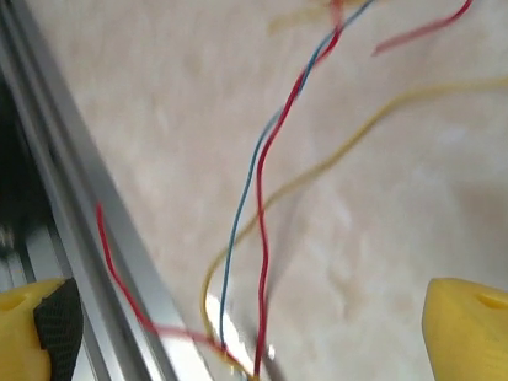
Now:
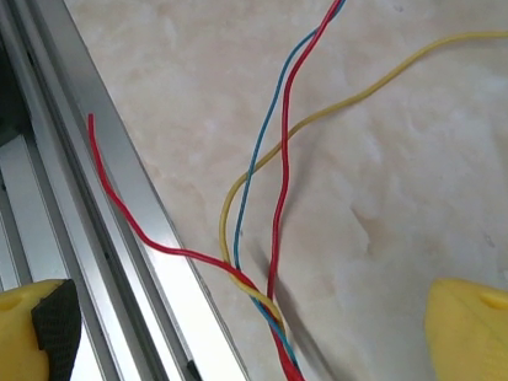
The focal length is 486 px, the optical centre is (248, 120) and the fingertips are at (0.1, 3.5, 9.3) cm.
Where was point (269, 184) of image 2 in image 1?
[251, 254]
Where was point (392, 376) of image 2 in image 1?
out of view
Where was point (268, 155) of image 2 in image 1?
[247, 227]
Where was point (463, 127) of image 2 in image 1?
[424, 182]
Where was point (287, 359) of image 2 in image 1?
out of view
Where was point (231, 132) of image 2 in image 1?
[218, 208]
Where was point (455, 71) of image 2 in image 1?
[413, 128]
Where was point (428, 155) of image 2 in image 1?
[394, 213]
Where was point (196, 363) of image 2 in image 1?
out of view
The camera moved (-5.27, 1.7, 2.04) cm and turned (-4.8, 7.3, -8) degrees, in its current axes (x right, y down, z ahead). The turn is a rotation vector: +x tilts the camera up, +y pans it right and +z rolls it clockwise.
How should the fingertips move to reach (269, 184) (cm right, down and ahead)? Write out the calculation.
Match in image 1: (251, 254)
Lens distortion: small
With the camera's turn undone = (251, 254) rotated by (4.8, -7.3, 8) degrees = (174, 207)
Parallax in x = 174 − 269 = -95 px
Pixels from centre = 174 − 248 = -74 px
Depth = (focal length × move right − pixels from centre × move ahead) / parallax = (486 × (-5.27) − (-74) × 2.04) / (-95) = (-2561.22 − (-150.96)) / (-95) = -2410.26 / (-95) = 25.4 cm
Right of the camera = (x − centre x) × depth / focal length = (269 − 248) × 25.4 / 486 = 1.1 cm
Down from the camera = (y − centre y) × depth / focal length = (184 − 120) × 25.4 / 486 = 3.3 cm
Offset = (right, down, depth) − fingertips = (1.1, 3.3, 25.4) − (0.1, 3.5, 9.3) = (1.0, -0.2, 16.1) cm
Would closing now pinch that exact spot? no
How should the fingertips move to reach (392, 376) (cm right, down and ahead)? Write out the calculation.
Match in image 1: out of view, so can't triangulate
Depth ≈ 20.5 cm
Right of the camera ≈ 6.2 cm
Down from the camera ≈ 10.9 cm
Offset = (right, down, depth) − fingertips = (6.2, 10.9, 20.5) − (0.1, 3.5, 9.3) = (6.1, 7.4, 11.2) cm
Would closing now pinch that exact spot? no
